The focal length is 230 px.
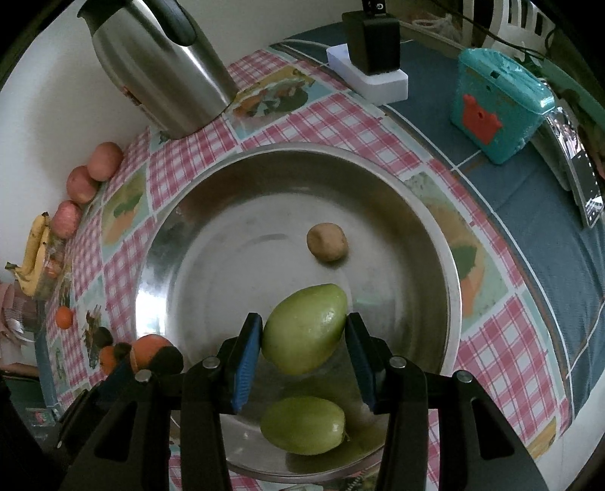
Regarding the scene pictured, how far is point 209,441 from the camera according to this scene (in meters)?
0.042

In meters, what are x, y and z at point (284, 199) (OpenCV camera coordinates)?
(-0.013, -0.045, 0.172)

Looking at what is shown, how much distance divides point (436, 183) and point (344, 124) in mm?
97

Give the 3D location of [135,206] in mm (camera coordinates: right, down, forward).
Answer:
(-209, -67, 233)

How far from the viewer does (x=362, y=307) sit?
0.140 m

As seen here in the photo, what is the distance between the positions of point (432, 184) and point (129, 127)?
478 millimetres

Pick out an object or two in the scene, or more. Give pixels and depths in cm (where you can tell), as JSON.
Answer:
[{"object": "black adapter", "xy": [373, 64]}, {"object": "teal plastic box", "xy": [499, 110]}, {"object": "wide stainless-steel basin", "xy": [235, 227], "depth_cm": 18.0}]

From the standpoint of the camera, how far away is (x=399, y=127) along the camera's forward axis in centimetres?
16.9

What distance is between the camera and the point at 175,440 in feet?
0.469

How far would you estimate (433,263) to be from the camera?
0.111 meters

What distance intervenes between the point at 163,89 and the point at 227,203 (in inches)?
6.83

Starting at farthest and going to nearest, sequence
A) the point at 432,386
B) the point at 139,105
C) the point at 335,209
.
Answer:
the point at 139,105, the point at 335,209, the point at 432,386

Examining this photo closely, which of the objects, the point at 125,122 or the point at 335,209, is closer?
the point at 335,209

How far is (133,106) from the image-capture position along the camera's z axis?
10.36 inches

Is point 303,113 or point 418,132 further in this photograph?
point 303,113

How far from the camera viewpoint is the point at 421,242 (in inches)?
4.59

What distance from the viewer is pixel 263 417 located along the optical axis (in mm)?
113

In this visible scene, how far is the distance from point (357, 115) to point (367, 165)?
0.306 ft
